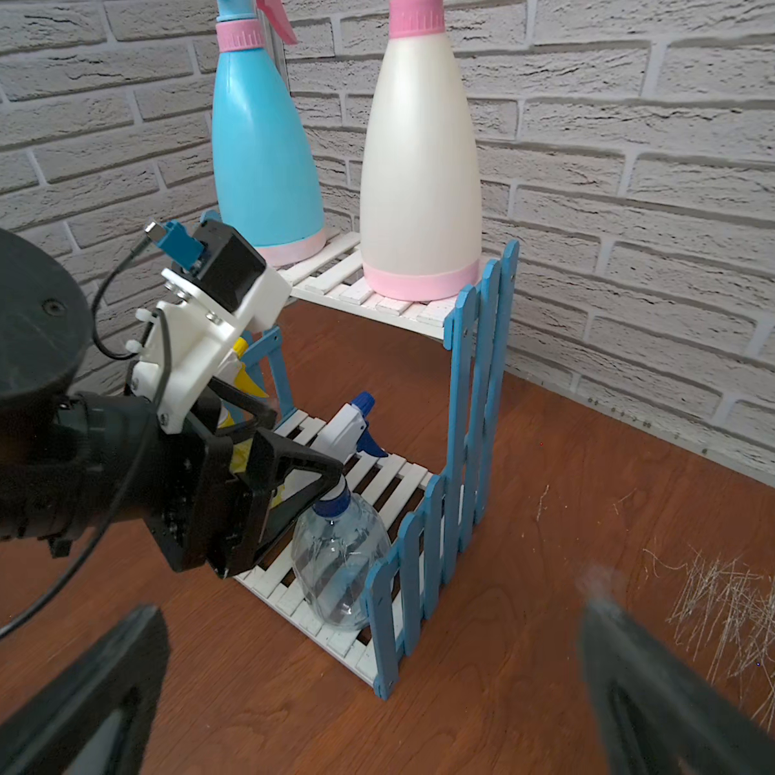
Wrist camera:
gap fingertips the light-blue container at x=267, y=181: 31 centimetres.
